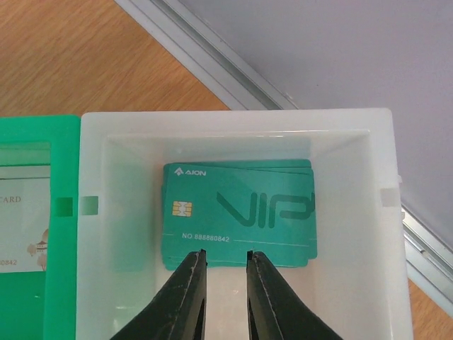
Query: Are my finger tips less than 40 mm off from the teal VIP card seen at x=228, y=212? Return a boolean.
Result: False
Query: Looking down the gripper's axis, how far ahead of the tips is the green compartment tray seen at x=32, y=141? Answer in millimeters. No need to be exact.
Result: About 26 mm
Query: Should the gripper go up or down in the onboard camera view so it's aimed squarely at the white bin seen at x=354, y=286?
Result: Down
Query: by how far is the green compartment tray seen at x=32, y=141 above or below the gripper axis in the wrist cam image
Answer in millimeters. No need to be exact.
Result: 36 mm up
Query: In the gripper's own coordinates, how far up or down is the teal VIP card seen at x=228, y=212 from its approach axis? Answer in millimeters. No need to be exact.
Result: 22 mm down
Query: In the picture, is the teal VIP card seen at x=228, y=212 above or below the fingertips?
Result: Above
